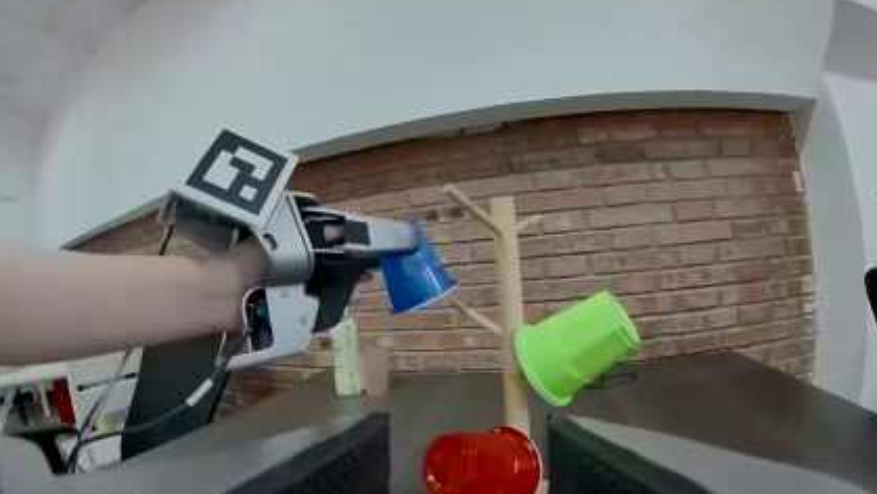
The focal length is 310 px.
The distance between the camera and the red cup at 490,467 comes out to 202 millimetres.
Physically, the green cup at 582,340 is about 86 millimetres in length.
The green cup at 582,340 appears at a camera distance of 214 millimetres.
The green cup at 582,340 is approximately 57 millimetres in width.
